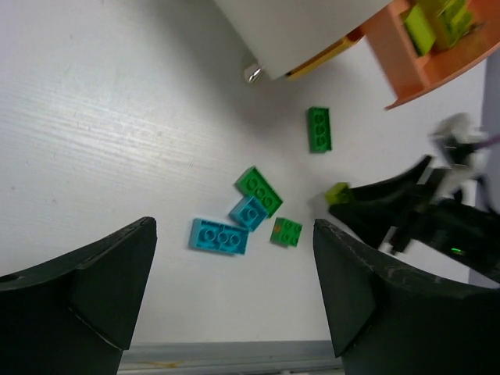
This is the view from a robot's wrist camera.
Could you tell me the width of the smaller teal brick at [248, 212], in cm?
3.7 cm
What's the camera depth reading for the green brick at [252, 183], in cm?
38.8 cm
Need depth of the smaller teal brick at [248, 212] from the camera. Report lengths in cm.
37.7 cm
